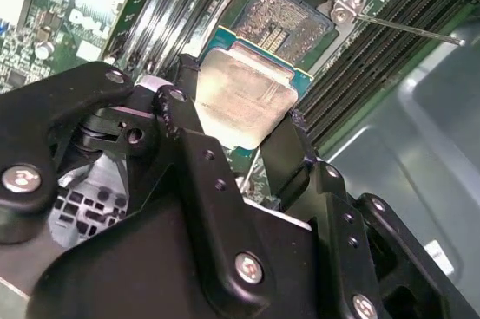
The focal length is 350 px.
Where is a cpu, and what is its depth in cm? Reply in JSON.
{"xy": [248, 92], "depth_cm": 14.2}
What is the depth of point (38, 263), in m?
0.058
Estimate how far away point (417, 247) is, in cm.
9.9
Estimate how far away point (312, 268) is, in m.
0.080
